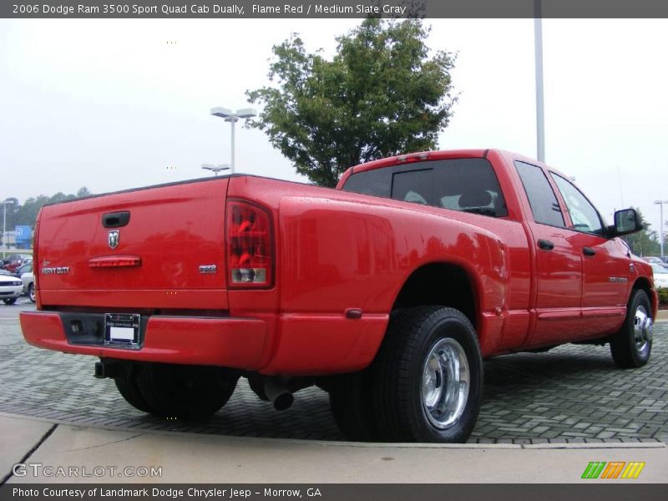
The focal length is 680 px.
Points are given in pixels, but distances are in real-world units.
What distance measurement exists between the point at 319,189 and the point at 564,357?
5.53 m

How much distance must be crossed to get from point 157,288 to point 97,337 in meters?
0.56

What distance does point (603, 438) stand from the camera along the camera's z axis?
405 cm

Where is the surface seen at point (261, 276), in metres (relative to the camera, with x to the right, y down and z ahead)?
(-0.32, 0.12, 3.03)

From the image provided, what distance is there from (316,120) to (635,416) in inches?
452

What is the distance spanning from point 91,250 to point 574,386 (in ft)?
14.1

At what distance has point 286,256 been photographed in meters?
3.04

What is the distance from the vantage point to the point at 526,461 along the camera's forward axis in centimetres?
326

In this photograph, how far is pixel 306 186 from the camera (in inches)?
129

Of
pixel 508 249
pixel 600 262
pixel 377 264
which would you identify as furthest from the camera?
pixel 600 262

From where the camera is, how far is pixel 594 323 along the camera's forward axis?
579cm

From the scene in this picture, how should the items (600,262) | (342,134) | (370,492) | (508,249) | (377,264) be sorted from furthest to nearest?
(342,134) > (600,262) > (508,249) > (377,264) > (370,492)

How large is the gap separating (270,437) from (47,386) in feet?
9.93

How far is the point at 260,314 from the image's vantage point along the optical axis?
303 cm

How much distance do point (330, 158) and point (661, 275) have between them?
1229 cm

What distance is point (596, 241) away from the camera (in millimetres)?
5863

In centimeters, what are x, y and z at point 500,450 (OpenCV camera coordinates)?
(85, 102, 346)

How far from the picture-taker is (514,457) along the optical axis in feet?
10.9

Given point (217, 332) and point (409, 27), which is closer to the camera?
point (217, 332)

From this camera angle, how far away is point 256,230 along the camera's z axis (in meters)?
3.04

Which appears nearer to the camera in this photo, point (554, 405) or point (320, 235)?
point (320, 235)

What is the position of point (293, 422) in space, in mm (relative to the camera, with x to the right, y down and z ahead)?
(-284, 1209, 4762)
